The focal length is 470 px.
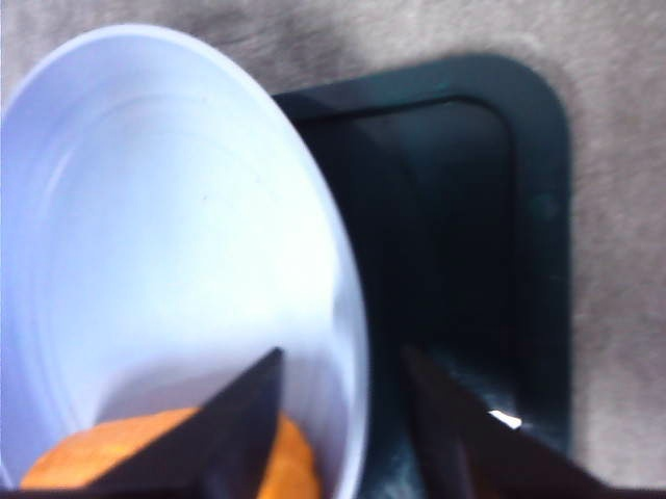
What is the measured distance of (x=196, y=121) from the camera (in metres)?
0.155

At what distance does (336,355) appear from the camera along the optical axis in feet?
0.437

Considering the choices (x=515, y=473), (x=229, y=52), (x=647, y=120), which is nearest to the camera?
(x=515, y=473)

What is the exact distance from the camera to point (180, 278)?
175 millimetres

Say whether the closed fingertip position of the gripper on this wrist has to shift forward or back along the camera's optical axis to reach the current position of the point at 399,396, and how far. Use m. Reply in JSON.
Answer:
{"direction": "forward", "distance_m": 0.018}

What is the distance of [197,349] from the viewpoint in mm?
171

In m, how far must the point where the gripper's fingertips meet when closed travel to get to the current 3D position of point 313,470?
0.031

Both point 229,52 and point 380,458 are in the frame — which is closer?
point 380,458

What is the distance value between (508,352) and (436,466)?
46 millimetres

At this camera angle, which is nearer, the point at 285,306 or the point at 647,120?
the point at 647,120

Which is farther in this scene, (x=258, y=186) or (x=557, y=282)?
(x=258, y=186)

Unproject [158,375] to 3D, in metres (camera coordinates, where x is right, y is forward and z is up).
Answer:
(-0.071, 0.184, -0.050)

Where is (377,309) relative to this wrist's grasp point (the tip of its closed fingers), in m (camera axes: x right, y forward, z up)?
(0.010, 0.021, 0.011)

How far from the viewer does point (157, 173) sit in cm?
17.6

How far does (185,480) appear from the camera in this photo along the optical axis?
66 mm

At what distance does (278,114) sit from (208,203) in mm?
57

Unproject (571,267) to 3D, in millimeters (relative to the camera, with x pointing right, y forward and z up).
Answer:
(57, 117, -5)

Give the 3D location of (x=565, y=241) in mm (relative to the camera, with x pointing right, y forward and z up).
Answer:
(55, 116, 2)

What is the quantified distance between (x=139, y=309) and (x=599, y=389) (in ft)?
0.526

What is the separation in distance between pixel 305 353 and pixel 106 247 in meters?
0.106

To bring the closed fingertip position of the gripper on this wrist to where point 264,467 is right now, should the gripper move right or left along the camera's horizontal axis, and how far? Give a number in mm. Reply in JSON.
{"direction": "left", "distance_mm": 18}

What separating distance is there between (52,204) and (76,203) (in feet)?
0.048

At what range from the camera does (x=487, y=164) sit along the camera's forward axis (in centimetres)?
12.7

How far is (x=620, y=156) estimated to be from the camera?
0.116 m

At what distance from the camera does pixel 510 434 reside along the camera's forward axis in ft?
0.256

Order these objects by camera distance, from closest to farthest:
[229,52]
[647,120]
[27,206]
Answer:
1. [647,120]
2. [229,52]
3. [27,206]
